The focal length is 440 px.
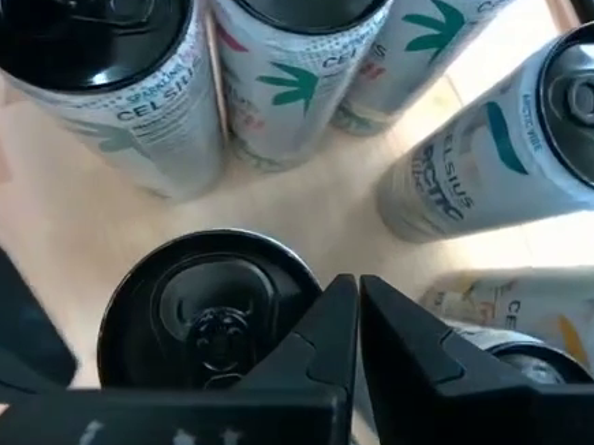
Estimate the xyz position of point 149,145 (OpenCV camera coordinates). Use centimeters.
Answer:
(-4.8, -2.5, 14.7)

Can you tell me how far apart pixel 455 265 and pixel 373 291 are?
0.215 m

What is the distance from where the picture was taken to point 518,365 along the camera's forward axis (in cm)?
11.3

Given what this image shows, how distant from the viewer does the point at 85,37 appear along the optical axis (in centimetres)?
11.0

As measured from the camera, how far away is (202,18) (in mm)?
123

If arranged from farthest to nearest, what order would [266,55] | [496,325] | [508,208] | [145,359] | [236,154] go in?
1. [236,154]
2. [496,325]
3. [508,208]
4. [266,55]
5. [145,359]

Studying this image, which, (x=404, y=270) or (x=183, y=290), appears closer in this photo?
(x=183, y=290)

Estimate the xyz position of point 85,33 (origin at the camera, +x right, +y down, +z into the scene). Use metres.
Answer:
(-0.051, -0.046, 0.110)

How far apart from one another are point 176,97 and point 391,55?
9.2 centimetres

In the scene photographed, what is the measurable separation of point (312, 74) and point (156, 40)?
46mm

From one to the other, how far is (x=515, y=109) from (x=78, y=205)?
0.884 ft

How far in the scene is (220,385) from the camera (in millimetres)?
103

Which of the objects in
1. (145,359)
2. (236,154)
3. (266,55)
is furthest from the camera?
(236,154)

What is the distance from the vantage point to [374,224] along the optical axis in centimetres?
27.4

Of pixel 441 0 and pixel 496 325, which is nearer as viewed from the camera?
pixel 441 0

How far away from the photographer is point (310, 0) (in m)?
0.118

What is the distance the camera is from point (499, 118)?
13.7cm

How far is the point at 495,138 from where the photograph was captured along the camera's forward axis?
0.140 metres

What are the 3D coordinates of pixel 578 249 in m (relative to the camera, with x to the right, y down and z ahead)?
(0.218, 0.021, 0.329)

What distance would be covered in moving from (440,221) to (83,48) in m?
0.159

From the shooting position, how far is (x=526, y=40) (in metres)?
0.348

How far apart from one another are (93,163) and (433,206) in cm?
22.5

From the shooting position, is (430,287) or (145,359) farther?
(430,287)
